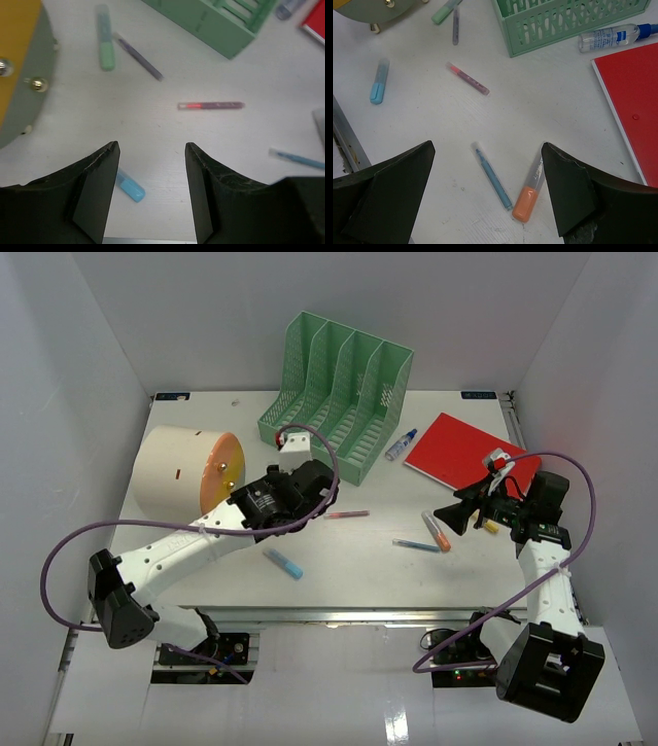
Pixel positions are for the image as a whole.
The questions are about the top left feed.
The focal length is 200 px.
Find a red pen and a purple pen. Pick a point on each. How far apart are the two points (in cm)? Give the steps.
Red pen: pixel (210, 106), depth ~ 35.7 cm
Purple pen: pixel (140, 57), depth ~ 35.5 cm
Gap in the image plane ~ 15.3 cm
Depth gap = 35.7 - 35.5 = 0.2 cm
Total distance = sqrt(gap in the image plane**2 + depth gap**2) = sqrt(15.3**2 + 0.2**2) = 15.3 cm
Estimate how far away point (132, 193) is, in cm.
33.7
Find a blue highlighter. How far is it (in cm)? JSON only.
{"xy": [130, 186], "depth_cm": 33.7}
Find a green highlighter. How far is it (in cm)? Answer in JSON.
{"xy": [105, 38], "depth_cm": 34.9}
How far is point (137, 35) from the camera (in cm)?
36.3
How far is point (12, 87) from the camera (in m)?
0.25
